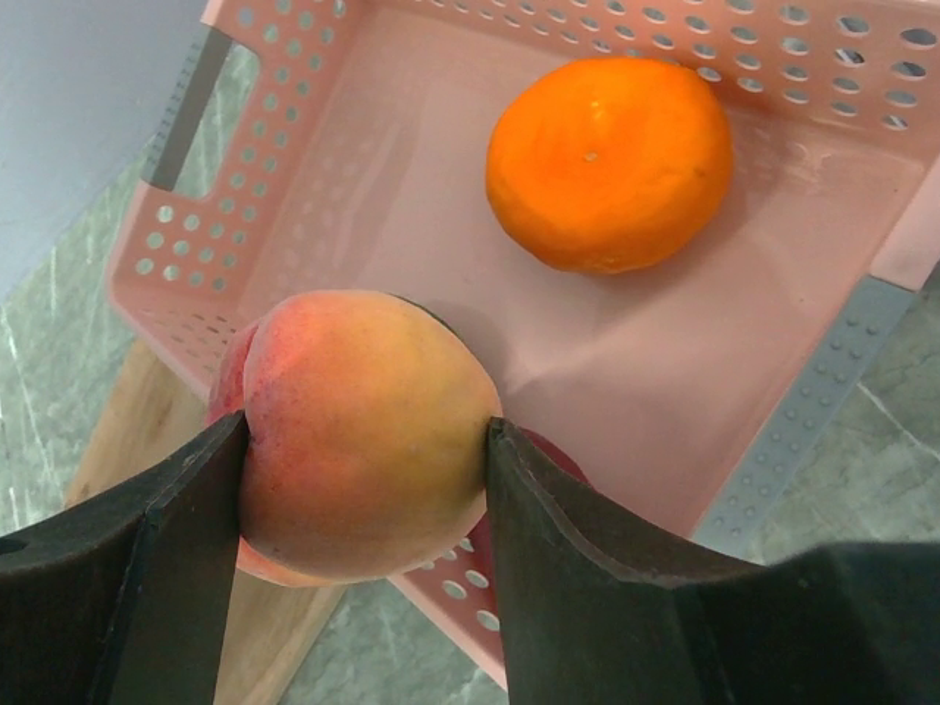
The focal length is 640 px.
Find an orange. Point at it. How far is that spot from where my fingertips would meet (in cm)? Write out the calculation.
Where the fingertips would meet: pixel (367, 429), depth ≈ 14.9 cm
Orange: pixel (610, 162), depth ≈ 21.2 cm
Forward = object depth - fingertip depth = 21.2 - 14.9 = 6.3 cm
Right of the fingertips ≈ 7.9 cm
Down from the fingertips ≈ -8.1 cm
Total distance = sqrt(forward^2 + right^2 + down^2) = sqrt(6.3^2 + 7.9^2 + (-8.1)^2) = 13.0 cm
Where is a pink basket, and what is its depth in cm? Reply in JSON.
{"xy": [345, 147], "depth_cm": 34.9}
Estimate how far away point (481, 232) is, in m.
0.297
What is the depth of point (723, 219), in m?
0.239
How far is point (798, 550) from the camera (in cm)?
21.7
